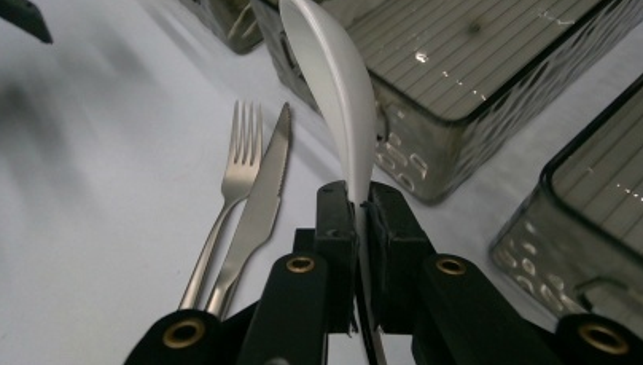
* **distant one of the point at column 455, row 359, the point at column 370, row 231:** the point at column 370, row 231
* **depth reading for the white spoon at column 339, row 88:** 95 mm
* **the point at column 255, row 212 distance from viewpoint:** 207 mm
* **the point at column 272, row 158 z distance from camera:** 222 mm
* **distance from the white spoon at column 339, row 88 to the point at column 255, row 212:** 129 mm
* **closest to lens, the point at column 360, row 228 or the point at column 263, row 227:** the point at column 360, row 228
